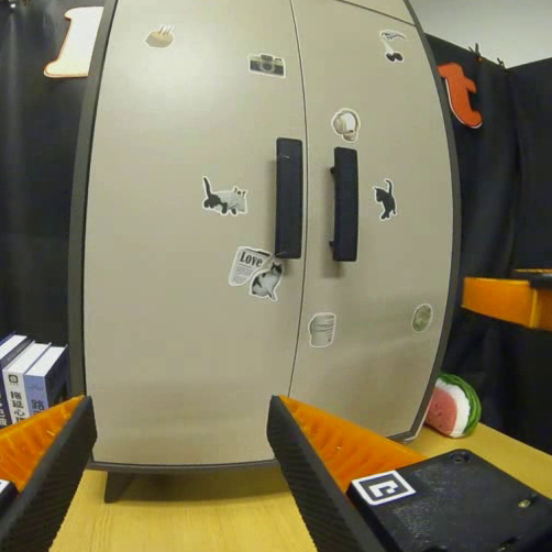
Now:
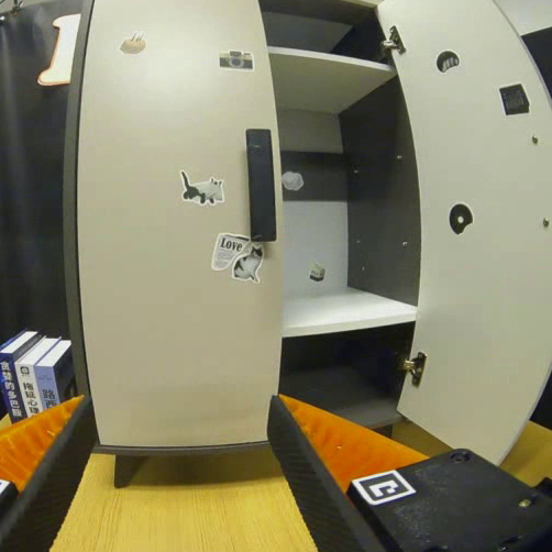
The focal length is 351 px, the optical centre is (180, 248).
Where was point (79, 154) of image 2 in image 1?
[94, 150]
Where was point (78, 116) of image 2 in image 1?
[95, 108]
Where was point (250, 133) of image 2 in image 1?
[280, 142]
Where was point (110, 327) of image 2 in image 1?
[117, 334]
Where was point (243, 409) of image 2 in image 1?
[245, 428]
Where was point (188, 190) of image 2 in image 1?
[209, 198]
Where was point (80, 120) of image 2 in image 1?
[97, 113]
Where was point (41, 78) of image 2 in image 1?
[47, 70]
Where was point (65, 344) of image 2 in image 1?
[58, 351]
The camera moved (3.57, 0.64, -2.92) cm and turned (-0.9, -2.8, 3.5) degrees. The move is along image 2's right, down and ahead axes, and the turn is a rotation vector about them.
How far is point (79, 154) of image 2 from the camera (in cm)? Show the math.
Match in image 1: (94, 150)
Lens distortion: too large to triangulate
Estimated depth: about 38.5 cm
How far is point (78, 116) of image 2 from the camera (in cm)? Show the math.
Match in image 1: (95, 108)
Lens distortion: too large to triangulate
Estimated depth: about 38.1 cm
